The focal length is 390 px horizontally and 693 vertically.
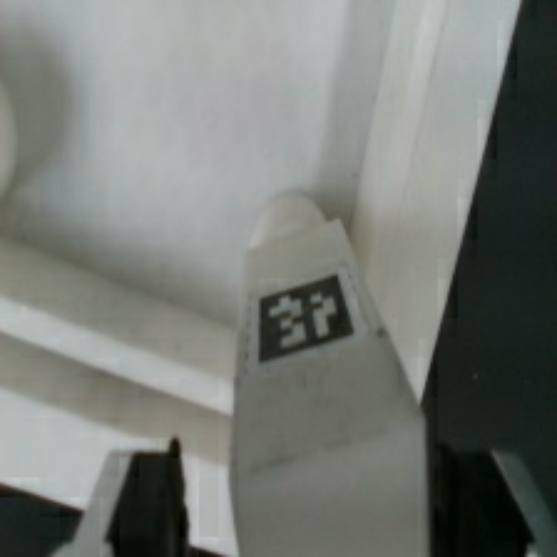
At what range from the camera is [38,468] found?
129 mm

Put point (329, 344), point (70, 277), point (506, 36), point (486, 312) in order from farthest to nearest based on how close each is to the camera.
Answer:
point (486, 312), point (70, 277), point (506, 36), point (329, 344)

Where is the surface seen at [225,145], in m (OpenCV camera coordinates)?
(-0.021, -0.026, 0.141)

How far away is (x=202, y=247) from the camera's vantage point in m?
0.147

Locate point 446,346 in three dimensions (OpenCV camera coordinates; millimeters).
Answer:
(68, 17, 165)

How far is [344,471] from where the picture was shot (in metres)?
0.062

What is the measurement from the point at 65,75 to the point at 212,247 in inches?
2.31

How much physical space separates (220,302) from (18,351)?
69 mm

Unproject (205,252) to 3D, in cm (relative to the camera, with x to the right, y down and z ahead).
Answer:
(-2.9, -0.5, 14.8)

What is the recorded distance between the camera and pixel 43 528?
167 millimetres

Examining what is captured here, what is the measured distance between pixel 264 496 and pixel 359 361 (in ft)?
0.077

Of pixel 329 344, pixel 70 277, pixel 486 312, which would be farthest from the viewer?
pixel 486 312

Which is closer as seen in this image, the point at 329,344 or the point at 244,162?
the point at 329,344

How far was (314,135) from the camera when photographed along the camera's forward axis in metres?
0.143

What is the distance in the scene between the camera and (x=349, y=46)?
0.139 m

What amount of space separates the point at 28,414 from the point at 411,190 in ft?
0.421

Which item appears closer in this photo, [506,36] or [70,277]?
[506,36]

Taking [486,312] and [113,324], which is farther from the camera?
[486,312]

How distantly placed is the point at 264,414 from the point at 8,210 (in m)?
0.119

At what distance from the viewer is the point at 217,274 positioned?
0.150m

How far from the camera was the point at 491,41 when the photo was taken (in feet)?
0.380

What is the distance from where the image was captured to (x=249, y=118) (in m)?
0.140

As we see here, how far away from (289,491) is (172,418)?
0.087 meters
